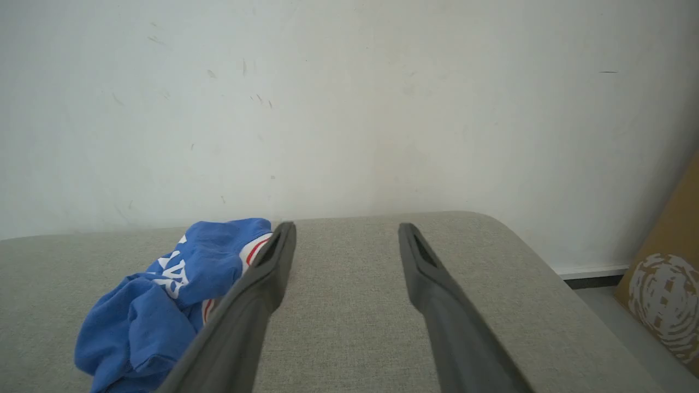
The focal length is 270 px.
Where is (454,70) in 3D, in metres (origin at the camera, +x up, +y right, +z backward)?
(0.223, 0.193, -0.482)

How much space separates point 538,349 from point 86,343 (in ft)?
1.310

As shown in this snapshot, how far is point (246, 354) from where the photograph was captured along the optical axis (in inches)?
2.58

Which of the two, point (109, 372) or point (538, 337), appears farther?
point (538, 337)

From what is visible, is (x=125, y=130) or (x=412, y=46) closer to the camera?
(x=412, y=46)

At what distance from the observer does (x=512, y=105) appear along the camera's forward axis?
0.508 meters

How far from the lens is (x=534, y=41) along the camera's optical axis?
1.494 feet

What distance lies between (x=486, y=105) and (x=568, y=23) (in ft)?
0.585

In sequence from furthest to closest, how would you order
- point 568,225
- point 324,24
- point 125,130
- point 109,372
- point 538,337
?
point 568,225 → point 125,130 → point 324,24 → point 538,337 → point 109,372

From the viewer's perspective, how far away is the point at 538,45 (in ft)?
1.504

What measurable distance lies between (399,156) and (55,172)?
76.8 cm

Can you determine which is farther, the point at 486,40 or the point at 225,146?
the point at 225,146

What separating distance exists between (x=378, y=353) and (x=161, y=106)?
571 millimetres

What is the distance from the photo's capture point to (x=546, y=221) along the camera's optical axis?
24.98 inches

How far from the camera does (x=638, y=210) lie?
2.017 feet

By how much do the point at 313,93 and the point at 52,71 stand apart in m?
0.500

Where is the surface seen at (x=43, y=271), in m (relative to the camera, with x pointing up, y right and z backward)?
(-0.117, -0.467, -0.394)

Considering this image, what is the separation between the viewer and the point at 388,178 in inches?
23.09

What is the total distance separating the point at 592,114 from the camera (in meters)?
0.511

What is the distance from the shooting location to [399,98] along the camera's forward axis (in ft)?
1.665

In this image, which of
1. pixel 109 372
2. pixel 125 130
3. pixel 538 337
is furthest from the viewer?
pixel 125 130

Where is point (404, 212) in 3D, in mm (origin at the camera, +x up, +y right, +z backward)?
(-40, 132, -625)

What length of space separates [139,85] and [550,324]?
0.732 m
